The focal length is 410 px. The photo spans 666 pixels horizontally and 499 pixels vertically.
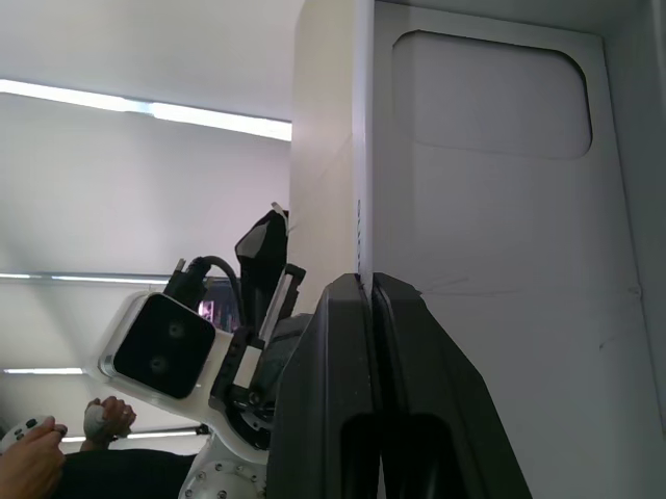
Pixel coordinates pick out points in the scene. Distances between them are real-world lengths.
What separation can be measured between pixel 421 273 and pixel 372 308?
0.049 meters

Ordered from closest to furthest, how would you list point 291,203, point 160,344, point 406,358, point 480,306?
1. point 406,358
2. point 480,306
3. point 160,344
4. point 291,203

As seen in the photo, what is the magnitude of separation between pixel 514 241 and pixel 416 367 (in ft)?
0.294

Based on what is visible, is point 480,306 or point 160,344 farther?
point 160,344

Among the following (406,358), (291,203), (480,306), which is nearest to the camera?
(406,358)

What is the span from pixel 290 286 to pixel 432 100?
0.443ft

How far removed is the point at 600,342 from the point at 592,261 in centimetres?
2.8

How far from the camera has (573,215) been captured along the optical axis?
0.145 metres

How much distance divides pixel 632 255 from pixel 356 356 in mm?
135

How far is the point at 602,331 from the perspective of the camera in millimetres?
140

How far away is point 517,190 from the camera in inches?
5.57

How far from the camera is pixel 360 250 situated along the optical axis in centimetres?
9.0

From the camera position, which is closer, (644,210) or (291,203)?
(644,210)

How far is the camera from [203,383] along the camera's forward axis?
20.1 centimetres

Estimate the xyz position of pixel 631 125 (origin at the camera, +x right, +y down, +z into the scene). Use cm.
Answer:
(11.3, -4.6, 15.1)

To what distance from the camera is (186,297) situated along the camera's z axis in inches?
8.70

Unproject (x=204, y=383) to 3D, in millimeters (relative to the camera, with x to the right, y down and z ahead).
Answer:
(-60, 66, 201)

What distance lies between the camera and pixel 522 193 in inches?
5.58

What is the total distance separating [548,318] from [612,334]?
0.026 metres

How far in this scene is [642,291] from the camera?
0.476 feet

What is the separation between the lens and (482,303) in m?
0.130

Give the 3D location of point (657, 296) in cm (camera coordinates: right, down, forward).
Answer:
(11.5, 1.7, 14.1)

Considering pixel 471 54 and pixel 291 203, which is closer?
pixel 471 54
